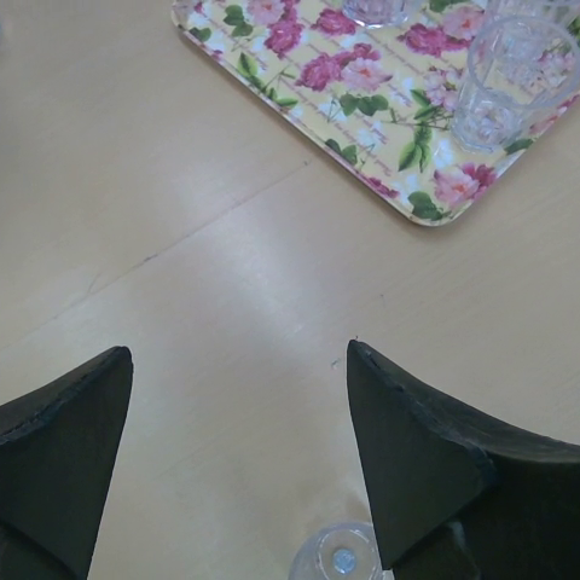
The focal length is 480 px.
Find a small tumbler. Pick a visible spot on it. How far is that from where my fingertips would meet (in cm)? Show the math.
Where the fingertips would meet: pixel (238, 355), depth ≈ 14.9 cm
Small tumbler: pixel (525, 61), depth ≈ 35.6 cm
Forward = object depth − fingertip depth = 35.6 − 14.9 = 20.7 cm
Right of the fingertips ≈ 20.9 cm
Down from the fingertips ≈ -19.4 cm
Distance = √(forward² + right² + down²) = √(20.7² + 20.9² + (-19.4)²) = 35.2 cm
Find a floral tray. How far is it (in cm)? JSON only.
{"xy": [369, 93], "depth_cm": 36.7}
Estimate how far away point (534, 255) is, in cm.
32.4
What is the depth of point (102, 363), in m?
0.124
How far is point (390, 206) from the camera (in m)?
0.346
